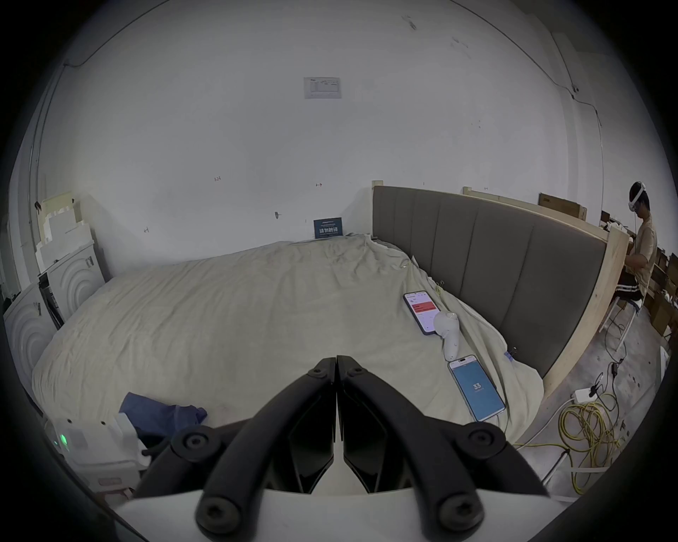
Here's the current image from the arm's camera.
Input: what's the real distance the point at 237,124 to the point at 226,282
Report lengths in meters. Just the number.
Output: 0.919
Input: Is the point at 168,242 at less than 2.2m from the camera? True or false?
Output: True
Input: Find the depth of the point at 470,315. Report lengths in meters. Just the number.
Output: 0.426
